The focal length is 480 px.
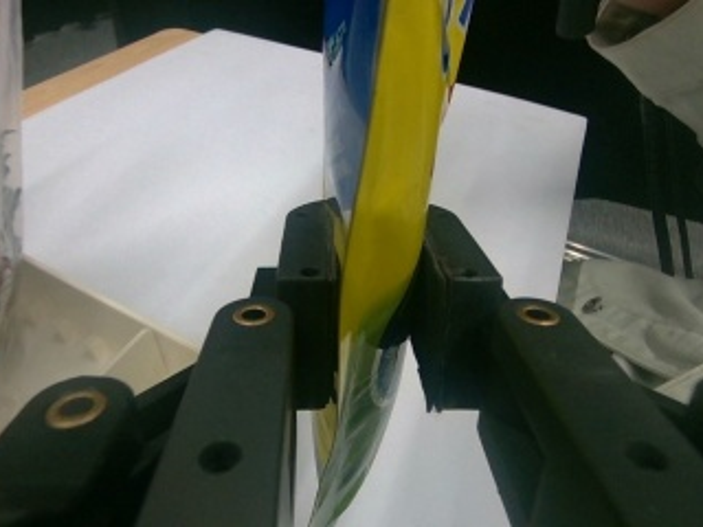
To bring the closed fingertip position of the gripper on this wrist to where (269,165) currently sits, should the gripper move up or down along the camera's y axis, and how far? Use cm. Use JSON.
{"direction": "up", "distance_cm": 8.4}

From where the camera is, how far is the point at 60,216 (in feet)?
1.164

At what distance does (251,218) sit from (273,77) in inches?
10.52

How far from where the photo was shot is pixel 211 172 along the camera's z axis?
0.413 metres

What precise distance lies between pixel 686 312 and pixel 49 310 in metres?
0.406

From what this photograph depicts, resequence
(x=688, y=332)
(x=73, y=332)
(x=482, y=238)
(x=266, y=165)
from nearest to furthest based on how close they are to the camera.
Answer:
(x=73, y=332) → (x=688, y=332) → (x=482, y=238) → (x=266, y=165)

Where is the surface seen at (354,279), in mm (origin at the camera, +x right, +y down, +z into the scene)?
(1, 3, 84)

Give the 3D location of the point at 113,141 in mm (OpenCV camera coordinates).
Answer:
(-222, -114, 436)

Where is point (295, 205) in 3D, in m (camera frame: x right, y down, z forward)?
(-0.046, -0.048, 0.391)

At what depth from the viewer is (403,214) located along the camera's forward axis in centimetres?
8.0

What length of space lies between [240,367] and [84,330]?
0.238 meters

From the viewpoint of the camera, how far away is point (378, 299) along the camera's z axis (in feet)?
0.286

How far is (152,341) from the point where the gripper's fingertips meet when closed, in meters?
0.152

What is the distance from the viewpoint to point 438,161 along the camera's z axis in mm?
460

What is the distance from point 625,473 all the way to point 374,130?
5.3cm

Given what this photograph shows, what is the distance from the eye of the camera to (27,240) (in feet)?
1.095

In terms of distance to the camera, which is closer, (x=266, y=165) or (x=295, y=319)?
(x=295, y=319)

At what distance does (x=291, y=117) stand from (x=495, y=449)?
464 millimetres

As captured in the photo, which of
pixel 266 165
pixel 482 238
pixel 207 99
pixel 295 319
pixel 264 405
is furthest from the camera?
pixel 207 99

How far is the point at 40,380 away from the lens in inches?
10.02

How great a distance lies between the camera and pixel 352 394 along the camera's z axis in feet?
0.311

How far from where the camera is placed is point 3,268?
20.3 cm

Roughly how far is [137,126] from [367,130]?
455mm

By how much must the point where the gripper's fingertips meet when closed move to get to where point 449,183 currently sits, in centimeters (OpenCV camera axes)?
(8.7, -6.8, 32.7)

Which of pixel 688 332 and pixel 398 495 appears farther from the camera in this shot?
pixel 688 332

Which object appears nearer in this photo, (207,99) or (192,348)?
(192,348)

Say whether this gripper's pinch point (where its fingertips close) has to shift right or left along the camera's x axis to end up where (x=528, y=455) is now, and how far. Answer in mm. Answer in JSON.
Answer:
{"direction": "right", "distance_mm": 24}
